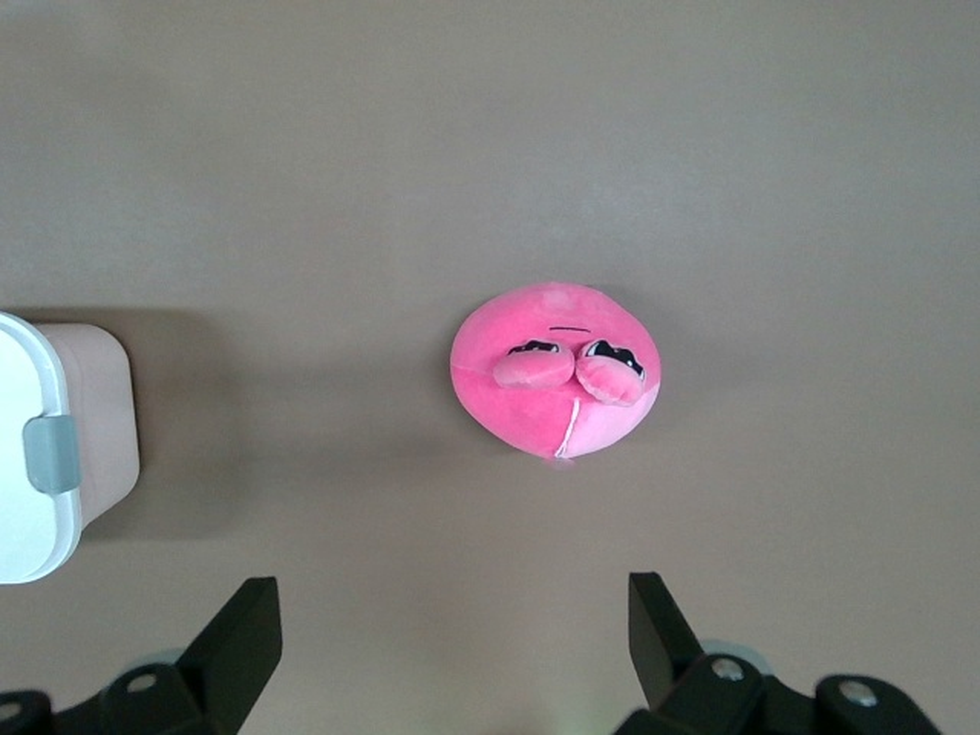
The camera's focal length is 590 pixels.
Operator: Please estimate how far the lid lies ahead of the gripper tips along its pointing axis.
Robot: 25.3 centimetres.
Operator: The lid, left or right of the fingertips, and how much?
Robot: Left 30.8 centimetres.
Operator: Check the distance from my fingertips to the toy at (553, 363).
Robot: 28.7 centimetres.
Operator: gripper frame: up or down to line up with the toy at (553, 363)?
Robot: Up.
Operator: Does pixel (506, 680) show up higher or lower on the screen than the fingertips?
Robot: Lower.
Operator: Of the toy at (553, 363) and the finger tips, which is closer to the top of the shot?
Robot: The toy at (553, 363).
